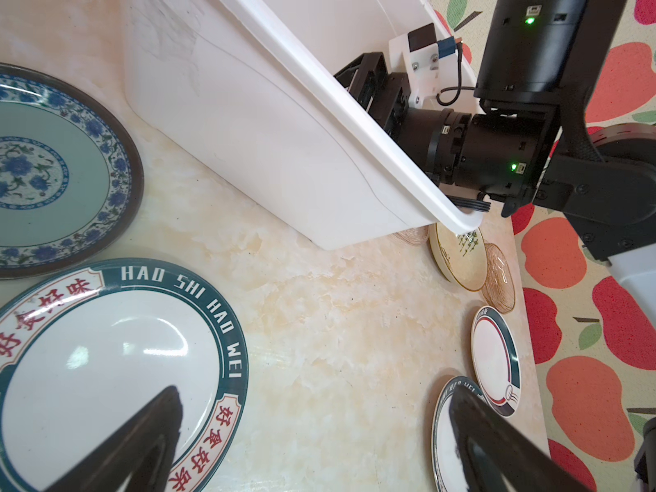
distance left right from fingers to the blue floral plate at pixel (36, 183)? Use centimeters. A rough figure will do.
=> Left: 21 cm.
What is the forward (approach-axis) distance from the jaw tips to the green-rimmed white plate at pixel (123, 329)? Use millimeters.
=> 104 mm.
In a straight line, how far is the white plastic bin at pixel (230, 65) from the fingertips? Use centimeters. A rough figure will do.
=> 19 cm.
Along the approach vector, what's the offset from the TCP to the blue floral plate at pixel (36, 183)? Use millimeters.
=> 145 mm.
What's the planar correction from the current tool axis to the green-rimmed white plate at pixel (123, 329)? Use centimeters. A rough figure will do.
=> Left: 15 cm and down: 7 cm.
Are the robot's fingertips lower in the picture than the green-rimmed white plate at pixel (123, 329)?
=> Yes.
